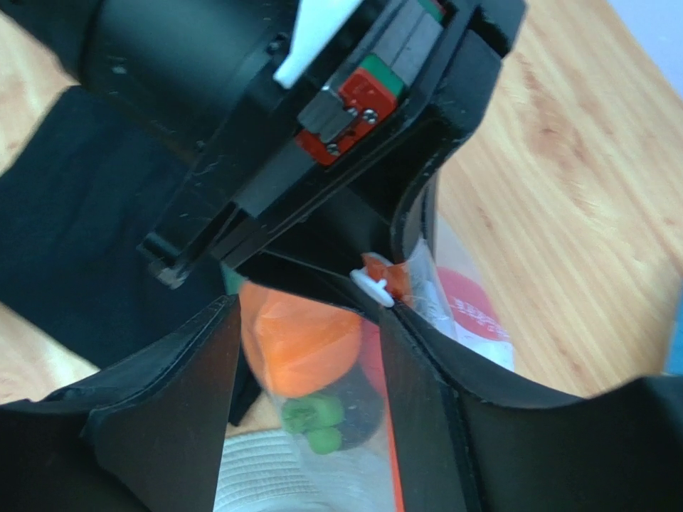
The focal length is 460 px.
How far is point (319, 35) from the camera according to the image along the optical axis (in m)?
0.07

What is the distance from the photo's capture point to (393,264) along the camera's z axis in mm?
137

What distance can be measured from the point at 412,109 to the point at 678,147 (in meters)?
0.53

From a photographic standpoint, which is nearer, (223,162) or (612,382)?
(223,162)

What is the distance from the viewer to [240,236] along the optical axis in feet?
0.42

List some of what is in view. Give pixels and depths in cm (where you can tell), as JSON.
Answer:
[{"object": "white slider", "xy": [372, 286], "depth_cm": 14.7}, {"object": "orange fruit", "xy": [304, 336]}]

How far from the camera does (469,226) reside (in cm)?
43.0

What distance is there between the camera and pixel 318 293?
162mm

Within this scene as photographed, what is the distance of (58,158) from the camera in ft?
1.24

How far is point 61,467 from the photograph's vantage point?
0.05m

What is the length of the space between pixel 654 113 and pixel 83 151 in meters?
0.56

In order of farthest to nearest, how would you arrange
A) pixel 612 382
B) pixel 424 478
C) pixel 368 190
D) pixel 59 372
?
pixel 612 382 > pixel 59 372 > pixel 368 190 > pixel 424 478

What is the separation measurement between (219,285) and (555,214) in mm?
317

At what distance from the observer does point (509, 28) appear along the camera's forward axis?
0.09m

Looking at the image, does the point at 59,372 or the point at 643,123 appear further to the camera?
the point at 643,123

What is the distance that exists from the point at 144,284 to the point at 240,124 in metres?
0.32

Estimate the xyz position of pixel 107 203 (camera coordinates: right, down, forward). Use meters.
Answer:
(-0.200, -0.045, 0.378)

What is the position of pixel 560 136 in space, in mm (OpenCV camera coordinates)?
(216, -119, 466)
